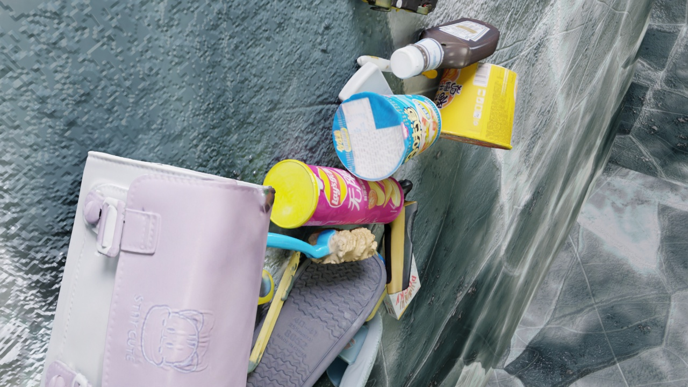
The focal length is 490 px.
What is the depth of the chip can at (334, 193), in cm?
59.2
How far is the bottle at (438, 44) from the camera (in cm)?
64.7
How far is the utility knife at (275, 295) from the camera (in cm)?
58.4
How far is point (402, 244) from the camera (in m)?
0.688
